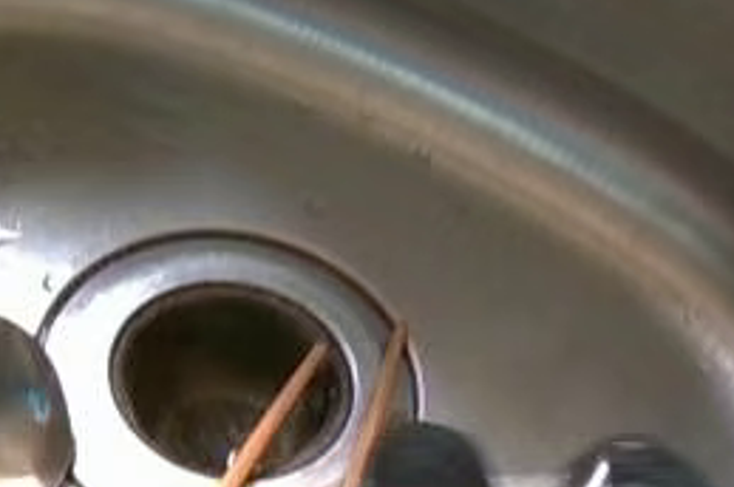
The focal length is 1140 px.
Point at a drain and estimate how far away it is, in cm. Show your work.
Pixel: (177, 338)
Endpoints: (41, 331), (353, 435)
Apparent size = √((353 − 41)² + (435 − 331)²) = 329 px
Real size ≈ 9.1 cm
Distance = focal length × real size / apparent size = 1140 × 9.1 / 329 = 31.5 cm
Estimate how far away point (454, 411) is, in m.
0.336
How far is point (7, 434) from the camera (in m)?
0.294
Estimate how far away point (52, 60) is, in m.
0.353
